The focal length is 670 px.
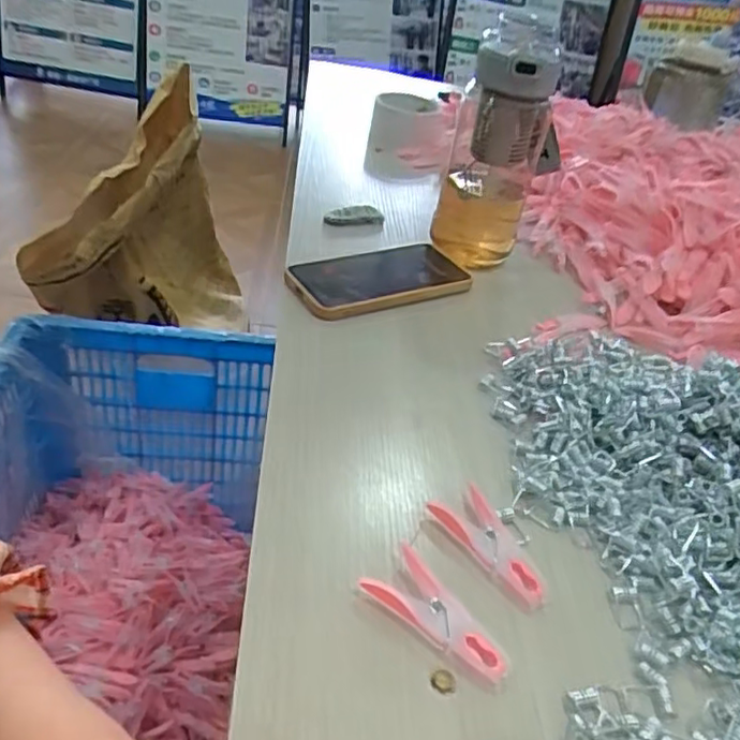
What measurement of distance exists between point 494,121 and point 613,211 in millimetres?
198

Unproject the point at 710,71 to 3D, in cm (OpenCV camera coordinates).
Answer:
(55.0, -48.3, 109.0)

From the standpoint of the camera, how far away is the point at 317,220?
0.650 m

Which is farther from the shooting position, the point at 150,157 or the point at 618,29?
the point at 618,29

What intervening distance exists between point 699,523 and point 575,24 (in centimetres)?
248.0

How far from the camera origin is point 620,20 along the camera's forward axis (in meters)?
2.432

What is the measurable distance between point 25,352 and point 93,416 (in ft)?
0.618

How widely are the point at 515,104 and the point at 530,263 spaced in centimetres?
16.7

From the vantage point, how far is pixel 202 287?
1500mm

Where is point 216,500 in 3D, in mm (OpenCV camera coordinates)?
(-281, 238, 1233)

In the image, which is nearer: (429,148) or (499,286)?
(499,286)

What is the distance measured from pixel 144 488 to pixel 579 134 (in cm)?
88.6

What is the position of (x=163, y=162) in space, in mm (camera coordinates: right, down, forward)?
(-344, -346, 1124)

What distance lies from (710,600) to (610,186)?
45.9 cm

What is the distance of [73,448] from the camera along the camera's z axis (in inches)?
43.90

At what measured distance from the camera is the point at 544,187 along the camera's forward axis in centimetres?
77.2

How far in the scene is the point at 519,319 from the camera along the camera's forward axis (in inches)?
23.54

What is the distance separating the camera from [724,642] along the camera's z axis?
1.115ft

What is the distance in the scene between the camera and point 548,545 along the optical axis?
0.386 metres

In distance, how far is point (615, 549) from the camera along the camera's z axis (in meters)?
0.383

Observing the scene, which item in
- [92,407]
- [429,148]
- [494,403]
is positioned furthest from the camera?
[92,407]

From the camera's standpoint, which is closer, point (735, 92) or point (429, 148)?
point (429, 148)

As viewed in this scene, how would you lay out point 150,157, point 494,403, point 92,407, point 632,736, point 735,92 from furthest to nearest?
point 735,92 → point 150,157 → point 92,407 → point 494,403 → point 632,736
